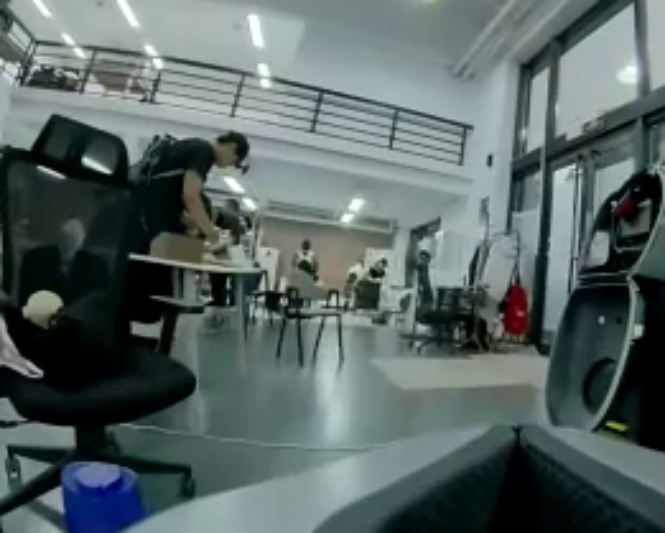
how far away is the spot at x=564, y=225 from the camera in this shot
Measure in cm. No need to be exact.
383cm or so.
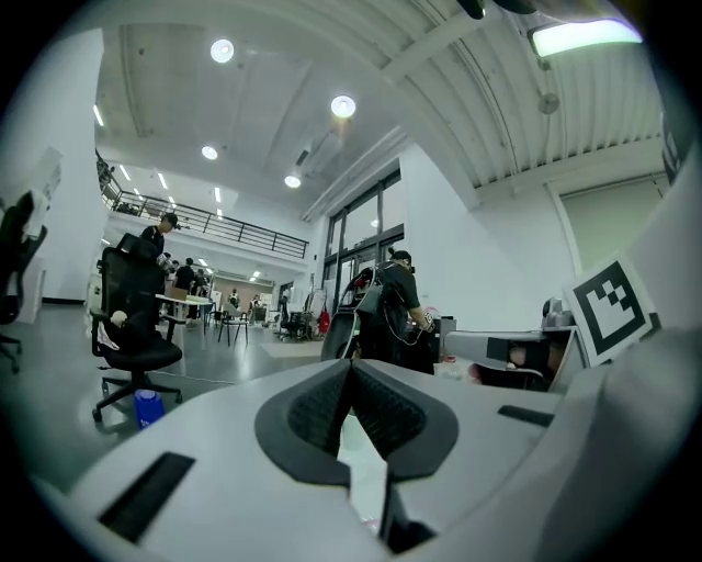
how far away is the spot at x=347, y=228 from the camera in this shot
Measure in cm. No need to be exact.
543cm or so.
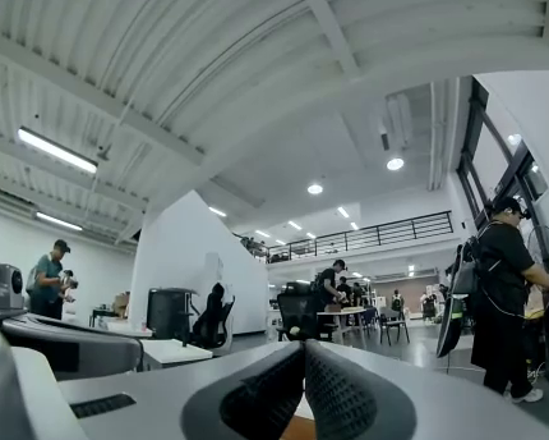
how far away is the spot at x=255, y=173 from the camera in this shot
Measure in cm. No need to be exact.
748cm or so.
